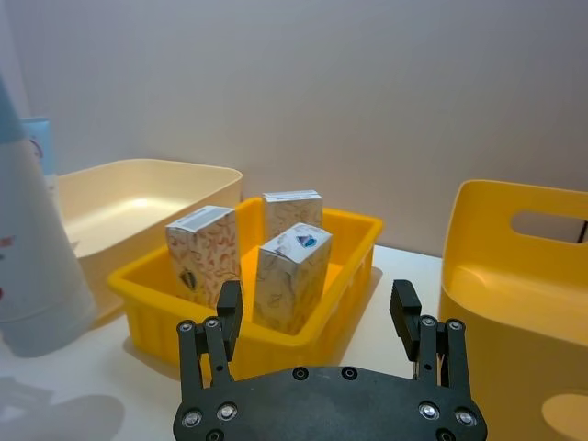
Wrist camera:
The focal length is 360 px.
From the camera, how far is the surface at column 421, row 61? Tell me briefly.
Around 16.6 inches.
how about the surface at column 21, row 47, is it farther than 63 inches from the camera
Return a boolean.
False
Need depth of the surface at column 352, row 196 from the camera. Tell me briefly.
I'd say 20.4 inches.
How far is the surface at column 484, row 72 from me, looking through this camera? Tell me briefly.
About 15.8 inches.
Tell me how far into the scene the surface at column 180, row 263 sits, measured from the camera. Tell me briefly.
That's 12.6 inches.
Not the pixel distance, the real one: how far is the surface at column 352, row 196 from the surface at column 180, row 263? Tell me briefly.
11.0 inches
